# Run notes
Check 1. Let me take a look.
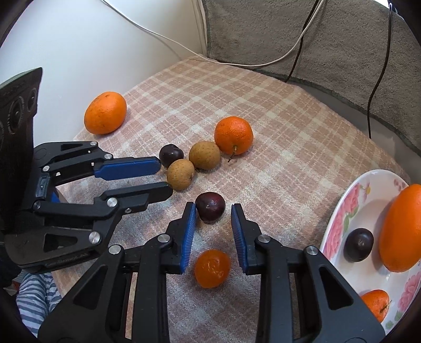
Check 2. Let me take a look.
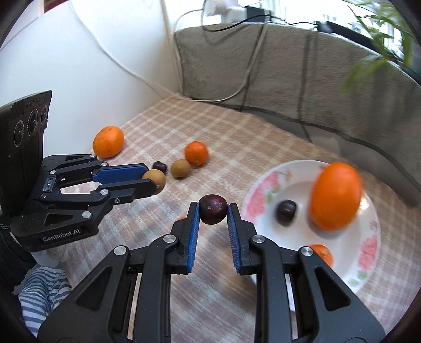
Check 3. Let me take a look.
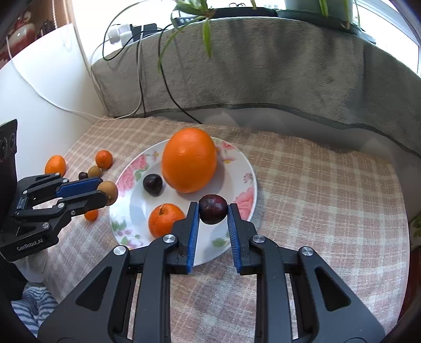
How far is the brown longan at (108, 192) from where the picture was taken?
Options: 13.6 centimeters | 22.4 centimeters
13.6 centimeters
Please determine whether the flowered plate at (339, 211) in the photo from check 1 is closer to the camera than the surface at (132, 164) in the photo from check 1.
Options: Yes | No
Yes
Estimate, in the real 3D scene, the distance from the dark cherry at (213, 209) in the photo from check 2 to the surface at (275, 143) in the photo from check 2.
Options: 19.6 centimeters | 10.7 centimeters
19.6 centimeters
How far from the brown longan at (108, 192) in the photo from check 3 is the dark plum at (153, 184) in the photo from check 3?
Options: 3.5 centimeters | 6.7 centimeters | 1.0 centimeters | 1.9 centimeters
6.7 centimeters
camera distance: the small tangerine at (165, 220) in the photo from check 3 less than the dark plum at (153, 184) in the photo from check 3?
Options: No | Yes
Yes
